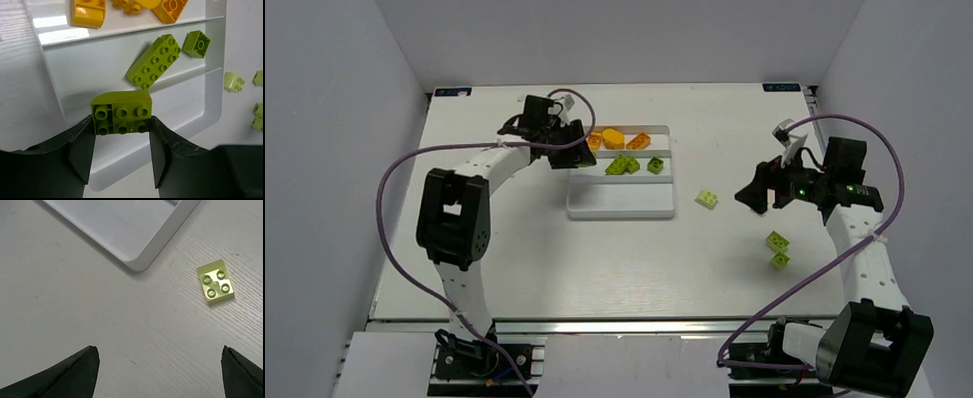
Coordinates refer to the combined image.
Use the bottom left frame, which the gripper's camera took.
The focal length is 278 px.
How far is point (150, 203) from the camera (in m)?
0.360
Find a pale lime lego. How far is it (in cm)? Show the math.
Pixel: (215, 283)
Edges: (209, 263), (222, 301)
Span in the image = √((222 − 209)² + (301 − 263)²) = 40 px
True span ≈ 4.6 cm
Depth = focal length × true span ÷ span in the image = 278 × 4.6 ÷ 40 = 32.0 cm
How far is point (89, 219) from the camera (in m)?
0.380
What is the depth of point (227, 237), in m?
0.331
